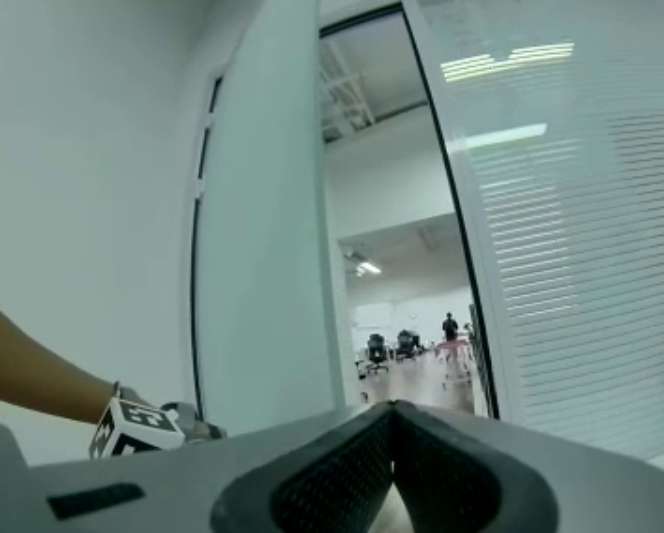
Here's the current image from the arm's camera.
[request] What is the Euclidean distance between the surface at <559, 231> and the doorway at <398, 325>?
[reply] Around 3.587 m, point to point.
[request] What is the Euclidean distance between the surface at <499, 51> and the surface at <606, 229>?
[reply] Around 0.633 m, point to point.
[request] What is the Euclidean distance between the surface at <629, 60> and the surface at <415, 91>?
[reply] Around 2.454 m, point to point.
[request] What is the Euclidean distance between the surface at <597, 98> and the surface at <559, 17>?
[reply] Around 0.390 m, point to point.
[request] How much distance separates the camera from the doorway at <398, 325>?
[reply] That's 3.945 m.
[request] From the camera, how far is the surface at <415, 91>?
[reply] The depth is 2.582 m.
[request] How far away does the surface at <559, 231> sit from the point where this was shot?
[reply] It's roughly 0.510 m from the lens.
[request] The surface at <499, 51> and the surface at <597, 98>: which of them is farther from the lens?
[reply] The surface at <499, 51>, it's more distant.
